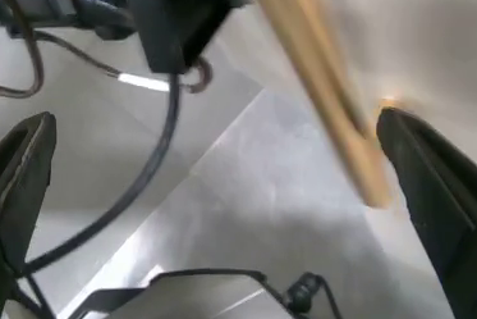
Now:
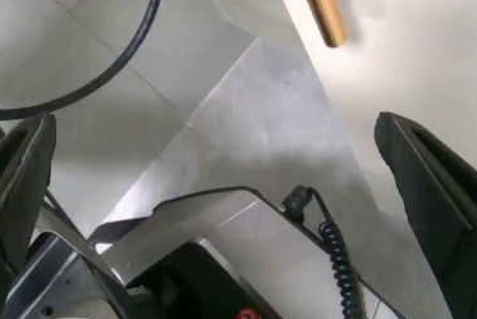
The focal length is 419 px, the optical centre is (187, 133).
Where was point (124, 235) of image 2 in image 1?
[117, 307]
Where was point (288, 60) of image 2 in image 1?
[300, 109]
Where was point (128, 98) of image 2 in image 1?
[127, 152]
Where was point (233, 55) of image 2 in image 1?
[241, 100]
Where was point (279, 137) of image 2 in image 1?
[287, 196]
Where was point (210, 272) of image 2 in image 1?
out of view
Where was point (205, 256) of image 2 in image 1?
out of view
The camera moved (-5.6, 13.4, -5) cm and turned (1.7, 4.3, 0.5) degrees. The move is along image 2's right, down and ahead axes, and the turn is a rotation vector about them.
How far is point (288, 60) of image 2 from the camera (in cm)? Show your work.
Match in image 1: (300, 109)
Lens distortion: small
With the camera's turn undone = (300, 109) rotated by (-1.7, -4.3, -0.5) degrees = (267, 121)
Shift in y = 121 - 60 = 61 px
Pixels from centre = 121 - 133 = -12 px
Depth = (focal length · move down - pixels from centre · move ahead) / shift = (419 · 13.4 - (-12) · (-5)) / 61 = (5614.6 - 60) / 61 = 5554.6 / 61 = 91.1 cm
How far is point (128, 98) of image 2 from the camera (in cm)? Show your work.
Match in image 1: (127, 152)
Lens distortion: small
With the camera's turn undone = (127, 152) rotated by (-1.7, -4.3, -0.5) degrees = (95, 166)
Shift in y = 166 - 98 = 68 px
Pixels from centre = 166 - 133 = 33 px
Depth = (focal length · move down - pixels from centre · move ahead) / shift = (419 · 13.4 - 33 · (-5)) / 68 = (5614.6 - (-165)) / 68 = 5779.6 / 68 = 85.0 cm
